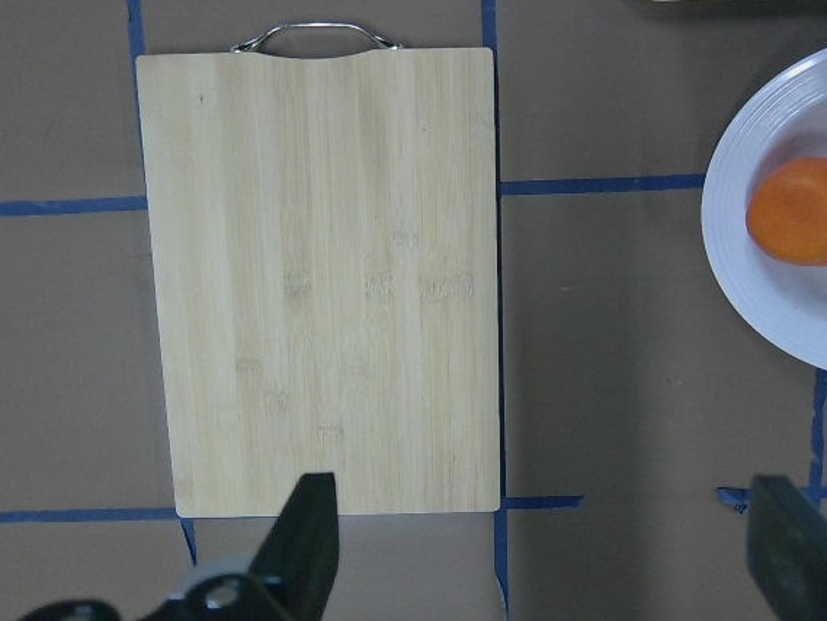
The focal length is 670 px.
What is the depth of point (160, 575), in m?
0.525
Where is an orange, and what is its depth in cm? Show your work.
Location: (811, 210)
Edge pixels: (811, 157), (811, 265)
Apparent size = 265 − 157 = 108 px
Actual size ≈ 7.2 cm
Distance from the camera = focal length × actual size / apparent size = 670 × 7.2 / 108 = 44.7 cm
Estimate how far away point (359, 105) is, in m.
0.455
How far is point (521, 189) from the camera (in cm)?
47.9
